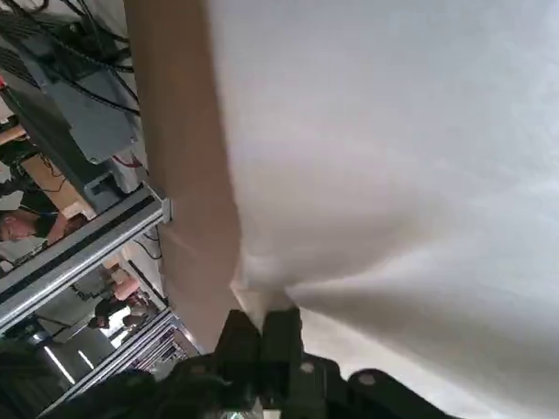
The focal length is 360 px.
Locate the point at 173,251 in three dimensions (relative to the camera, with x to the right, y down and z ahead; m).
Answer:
(-0.186, 0.075, 0.629)

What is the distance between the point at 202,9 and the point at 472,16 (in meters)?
0.132

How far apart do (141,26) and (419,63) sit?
19.6 centimetres

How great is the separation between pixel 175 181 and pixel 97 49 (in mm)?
137

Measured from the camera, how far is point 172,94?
262 millimetres

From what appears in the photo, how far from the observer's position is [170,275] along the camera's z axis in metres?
0.835

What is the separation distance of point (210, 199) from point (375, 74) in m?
0.234

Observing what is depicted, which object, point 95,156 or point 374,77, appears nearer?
point 374,77

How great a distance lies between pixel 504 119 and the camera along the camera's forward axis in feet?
0.337

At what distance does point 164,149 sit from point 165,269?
55.7cm

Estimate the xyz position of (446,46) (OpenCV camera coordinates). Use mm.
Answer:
(49, -48, 103)

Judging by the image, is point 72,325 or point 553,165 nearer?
point 553,165

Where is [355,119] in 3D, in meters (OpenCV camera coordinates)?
(0.030, -0.035, 0.139)

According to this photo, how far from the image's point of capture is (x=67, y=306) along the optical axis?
4.029 m

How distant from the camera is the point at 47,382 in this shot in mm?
3999

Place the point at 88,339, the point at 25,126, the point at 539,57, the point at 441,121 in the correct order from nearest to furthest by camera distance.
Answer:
the point at 539,57, the point at 441,121, the point at 25,126, the point at 88,339

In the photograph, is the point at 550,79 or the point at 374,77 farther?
the point at 374,77

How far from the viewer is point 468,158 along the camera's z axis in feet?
0.382

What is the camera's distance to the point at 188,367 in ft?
0.347

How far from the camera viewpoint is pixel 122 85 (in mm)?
313

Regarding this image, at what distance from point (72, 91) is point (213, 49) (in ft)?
0.657

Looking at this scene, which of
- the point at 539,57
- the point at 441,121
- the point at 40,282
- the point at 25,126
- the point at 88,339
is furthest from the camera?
the point at 88,339

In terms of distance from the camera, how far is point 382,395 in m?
0.090
